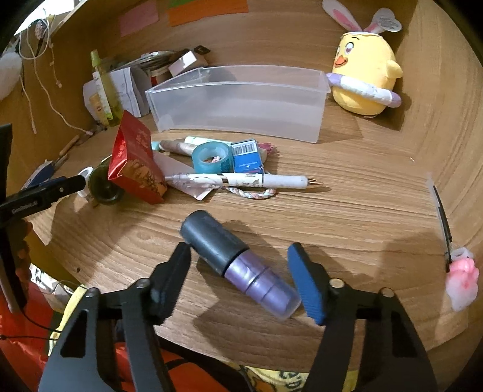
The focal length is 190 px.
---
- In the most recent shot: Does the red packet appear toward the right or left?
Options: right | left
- left
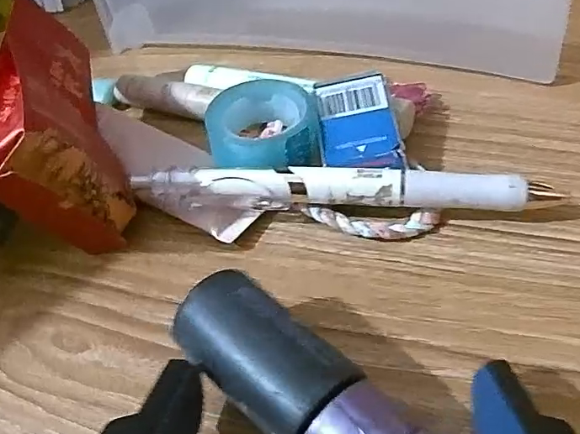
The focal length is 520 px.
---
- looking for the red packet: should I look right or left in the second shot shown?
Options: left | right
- left
